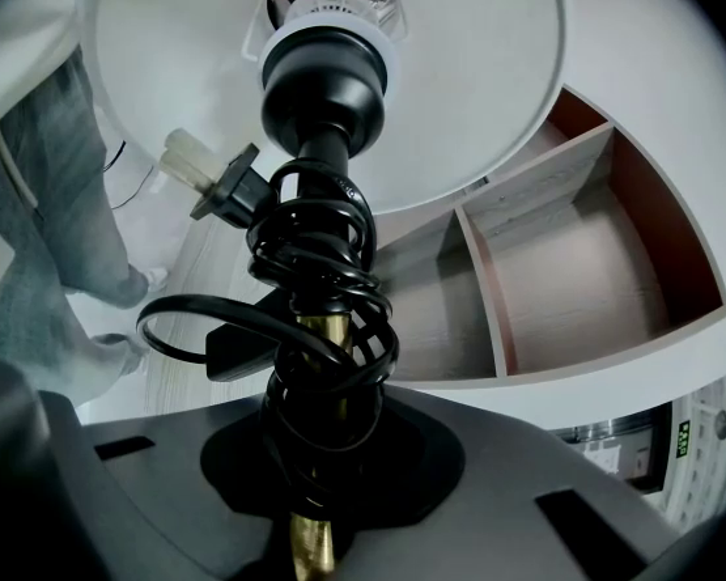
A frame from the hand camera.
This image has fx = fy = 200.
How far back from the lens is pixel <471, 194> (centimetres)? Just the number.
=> 27
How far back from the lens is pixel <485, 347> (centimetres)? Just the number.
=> 32
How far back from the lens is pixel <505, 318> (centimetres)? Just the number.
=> 29
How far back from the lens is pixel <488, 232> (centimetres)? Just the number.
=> 34
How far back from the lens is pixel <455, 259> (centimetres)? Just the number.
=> 40
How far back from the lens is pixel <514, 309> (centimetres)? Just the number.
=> 30
